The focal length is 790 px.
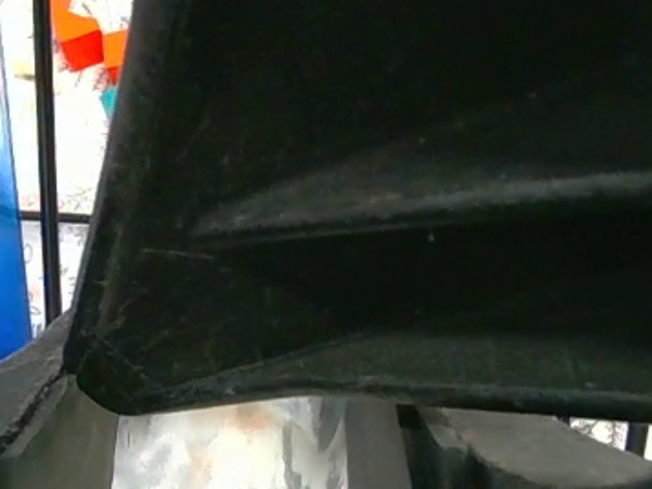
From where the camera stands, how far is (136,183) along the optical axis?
0.072m

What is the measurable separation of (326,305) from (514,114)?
0.027m

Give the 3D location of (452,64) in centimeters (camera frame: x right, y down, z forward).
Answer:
(1.0, -1.4, 6.2)

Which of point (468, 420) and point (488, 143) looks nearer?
point (488, 143)

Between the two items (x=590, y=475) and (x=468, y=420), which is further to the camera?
(x=468, y=420)

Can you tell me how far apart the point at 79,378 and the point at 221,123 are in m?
0.042

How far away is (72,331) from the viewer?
89mm

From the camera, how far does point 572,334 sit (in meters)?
0.072

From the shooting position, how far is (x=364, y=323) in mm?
80

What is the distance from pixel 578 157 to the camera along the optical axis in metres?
0.060

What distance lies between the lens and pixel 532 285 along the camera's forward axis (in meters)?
0.073

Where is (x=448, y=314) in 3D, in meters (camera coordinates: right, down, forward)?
(0.011, 0.007, 0.077)

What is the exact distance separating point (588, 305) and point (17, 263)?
209 mm

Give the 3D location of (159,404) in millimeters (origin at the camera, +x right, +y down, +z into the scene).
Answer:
(-20, 19, 93)

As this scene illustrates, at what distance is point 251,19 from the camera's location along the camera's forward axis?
0.061 m

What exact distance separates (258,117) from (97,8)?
425mm

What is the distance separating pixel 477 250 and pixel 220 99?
2.6 centimetres

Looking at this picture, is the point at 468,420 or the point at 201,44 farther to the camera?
the point at 468,420

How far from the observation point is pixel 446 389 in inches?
3.03

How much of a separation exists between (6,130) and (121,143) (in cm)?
17.7

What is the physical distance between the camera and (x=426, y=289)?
0.248ft
